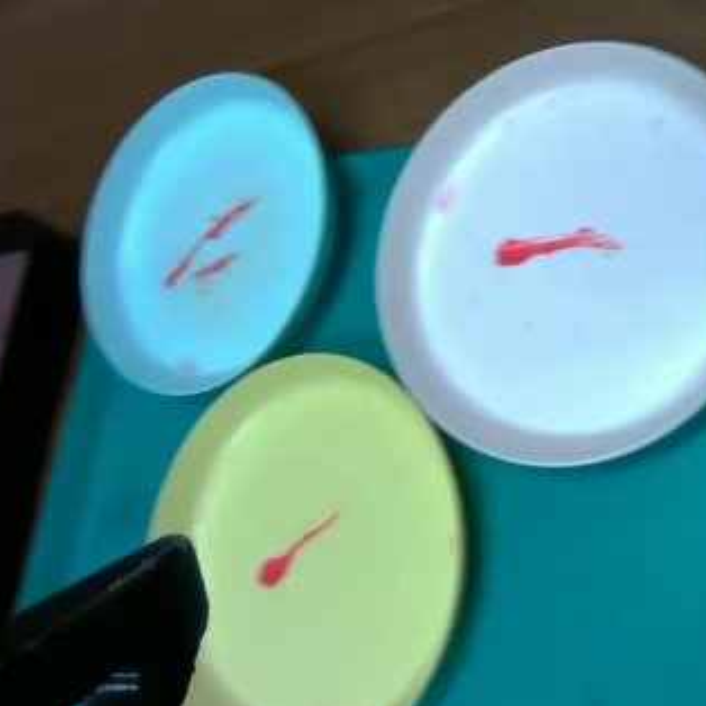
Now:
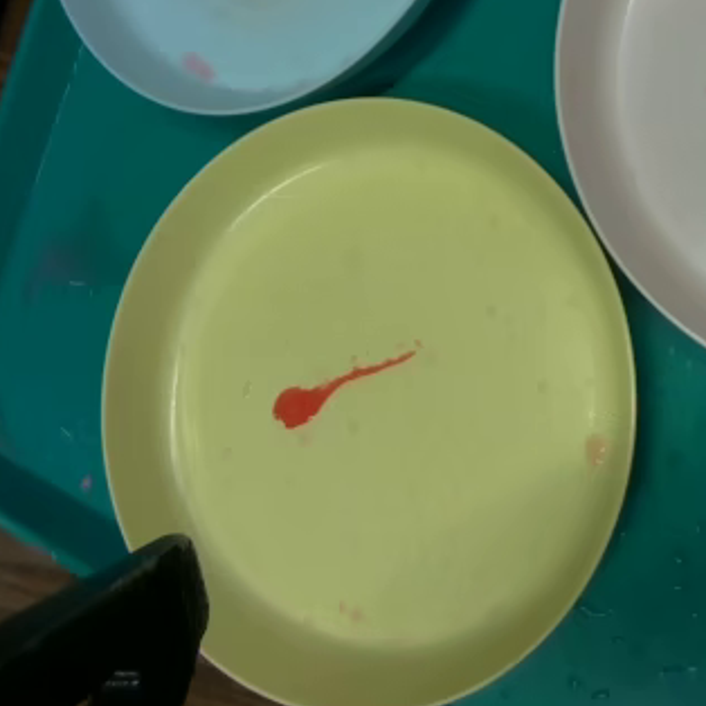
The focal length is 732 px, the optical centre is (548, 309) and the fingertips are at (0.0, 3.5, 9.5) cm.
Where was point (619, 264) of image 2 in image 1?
[438, 420]
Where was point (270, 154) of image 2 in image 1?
[236, 406]
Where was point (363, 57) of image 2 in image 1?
[280, 335]
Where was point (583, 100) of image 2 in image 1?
[403, 325]
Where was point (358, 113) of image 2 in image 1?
[282, 369]
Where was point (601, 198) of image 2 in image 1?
[423, 383]
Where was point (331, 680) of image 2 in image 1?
out of view
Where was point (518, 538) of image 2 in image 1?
[416, 622]
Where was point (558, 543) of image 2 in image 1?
[439, 617]
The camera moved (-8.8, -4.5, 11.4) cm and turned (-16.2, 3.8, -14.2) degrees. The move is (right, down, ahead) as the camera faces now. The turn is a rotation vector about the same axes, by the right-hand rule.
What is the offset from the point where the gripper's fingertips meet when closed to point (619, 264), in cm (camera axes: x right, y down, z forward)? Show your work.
Same point in image 1: (438, 420)
Lens distortion: small
With the camera's turn undone = (438, 420) rotated by (16.2, -3.8, 14.2) degrees = (389, 177)
Parallax in x = 389 - 619 = -230 px
Pixels from centre = 389 - 548 = -159 px
Depth = (focal length * move right - pixels from centre * move ahead) / parallax = (732 * (-8.8) - (-159) * 11.4) / (-230) = (-6441.6 - (-1812.6)) / (-230) = -4629 / (-230) = 20.1 cm
Right of the camera = (x - centre x) * depth / focal length = (619 - 548) * 20.1 / 732 = 1.9 cm
Down from the camera = (y - centre y) * depth / focal length = (264 - 309) * 20.1 / 732 = -1.2 cm
Offset = (right, down, depth) - fingertips = (1.9, -1.2, 20.1) - (0.0, 3.5, 9.5) = (1.9, -4.7, 10.6) cm
Between the fingers? no
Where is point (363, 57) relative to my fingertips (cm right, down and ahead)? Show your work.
Same point in image 1: (280, 335)
Lens distortion: small
With the camera's turn undone = (280, 335) rotated by (16.2, -3.8, 14.2) degrees = (239, 45)
Parallax in x = 239 - 363 = -124 px
Pixels from centre = 239 - 548 = -309 px
Depth = (focal length * move right - pixels from centre * move ahead) / parallax = (732 * (-8.8) - (-309) * 11.4) / (-124) = (-6441.6 - (-3522.6)) / (-124) = -2919 / (-124) = 23.5 cm
Right of the camera = (x - centre x) * depth / focal length = (363 - 548) * 23.5 / 732 = -5.9 cm
Down from the camera = (y - centre y) * depth / focal length = (57 - 309) * 23.5 / 732 = -8.1 cm
Offset = (right, down, depth) - fingertips = (-5.9, -8.1, 23.5) - (0.0, 3.5, 9.5) = (-5.9, -11.6, 14.0) cm
Between the fingers? no
